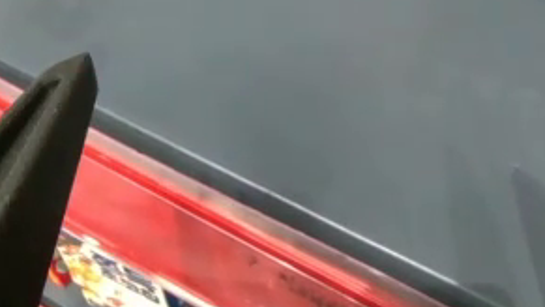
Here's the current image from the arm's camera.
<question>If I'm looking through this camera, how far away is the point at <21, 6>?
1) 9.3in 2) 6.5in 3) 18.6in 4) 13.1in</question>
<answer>1</answer>
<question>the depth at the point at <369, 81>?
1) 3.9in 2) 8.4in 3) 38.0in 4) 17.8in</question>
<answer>2</answer>
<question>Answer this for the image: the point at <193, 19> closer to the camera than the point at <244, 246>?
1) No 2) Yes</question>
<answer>1</answer>
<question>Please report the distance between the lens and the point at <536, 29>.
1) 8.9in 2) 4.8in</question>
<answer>1</answer>
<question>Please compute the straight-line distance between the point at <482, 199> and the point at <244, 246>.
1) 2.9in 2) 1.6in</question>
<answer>1</answer>
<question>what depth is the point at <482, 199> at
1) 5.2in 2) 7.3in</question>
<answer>2</answer>
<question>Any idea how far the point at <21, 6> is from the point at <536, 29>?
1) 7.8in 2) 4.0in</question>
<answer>1</answer>
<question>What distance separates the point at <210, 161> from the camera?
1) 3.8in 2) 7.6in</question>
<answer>2</answer>
